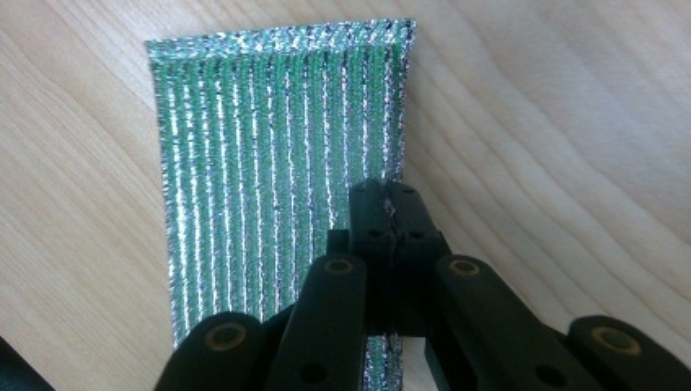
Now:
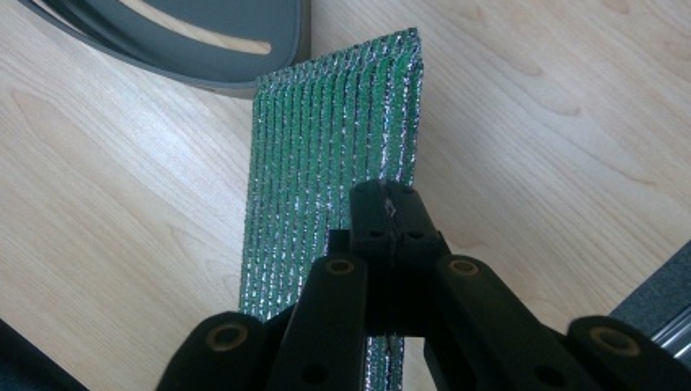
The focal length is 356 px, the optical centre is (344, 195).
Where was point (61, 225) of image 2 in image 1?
[21, 157]
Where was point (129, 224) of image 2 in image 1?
[118, 161]
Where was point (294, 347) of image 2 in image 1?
on the gripper
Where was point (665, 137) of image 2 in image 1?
out of view
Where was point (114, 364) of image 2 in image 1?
[97, 367]
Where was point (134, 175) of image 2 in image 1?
[126, 81]
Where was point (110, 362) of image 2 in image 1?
[90, 364]
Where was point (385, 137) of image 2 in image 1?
moved
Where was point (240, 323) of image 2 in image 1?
on the gripper
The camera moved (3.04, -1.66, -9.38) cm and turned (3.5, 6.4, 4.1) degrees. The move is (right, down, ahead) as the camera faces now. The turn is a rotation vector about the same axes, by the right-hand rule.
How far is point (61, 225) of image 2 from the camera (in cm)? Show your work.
Same point in image 1: (21, 157)
Lens distortion: small
Without the rotation = (21, 157) rotated by (-3.5, -6.4, -4.1) degrees = (-60, 203)
Parallax in x = -60 - 61 = -121 px
Pixels from centre = -60 - 344 = -404 px
Depth = (focal length * move right - pixels from centre * move ahead) / parallax = (356 * 3.04 - (-404) * (-9.38)) / (-121) = (1082.24 - 3789.52) / (-121) = -2707.28 / (-121) = 22.4 cm
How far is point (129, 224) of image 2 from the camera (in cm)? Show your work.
Same point in image 1: (118, 161)
Lens distortion: small
Without the rotation = (118, 161) rotated by (-3.5, -6.4, -4.1) degrees = (57, 200)
Parallax in x = 57 - 129 = -72 px
Pixels from centre = 57 - 344 = -287 px
Depth = (focal length * move right - pixels from centre * move ahead) / parallax = (356 * 3.04 - (-287) * (-9.38)) / (-72) = (1082.24 - 2692.06) / (-72) = -1609.82 / (-72) = 22.4 cm
